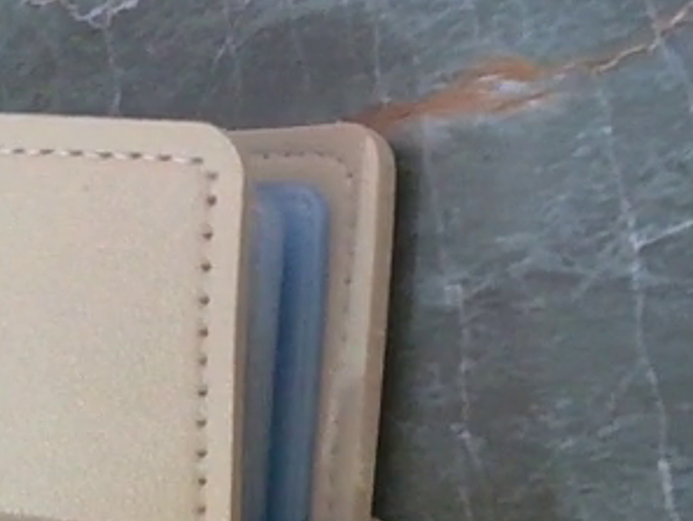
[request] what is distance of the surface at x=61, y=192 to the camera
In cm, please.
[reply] The camera is 8.9 cm from the surface at x=61, y=192.
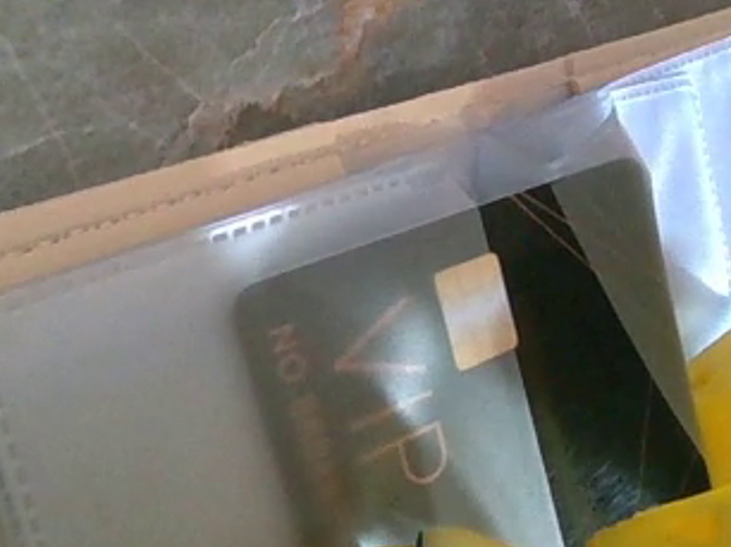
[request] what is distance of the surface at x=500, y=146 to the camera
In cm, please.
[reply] The camera is 11.0 cm from the surface at x=500, y=146.
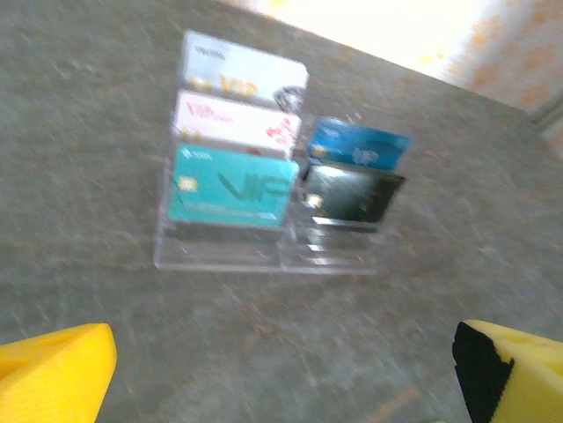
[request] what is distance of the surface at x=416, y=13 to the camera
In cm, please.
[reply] The camera is 54.7 cm from the surface at x=416, y=13.
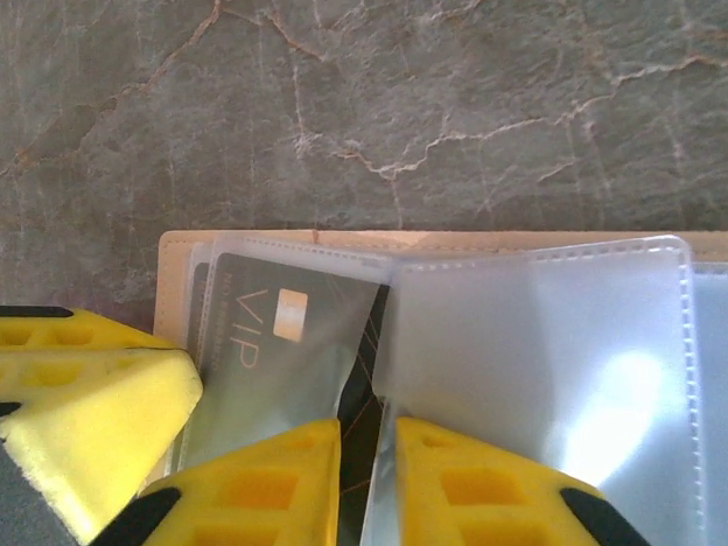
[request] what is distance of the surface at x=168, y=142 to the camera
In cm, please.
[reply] The camera is 13.8 cm from the surface at x=168, y=142.
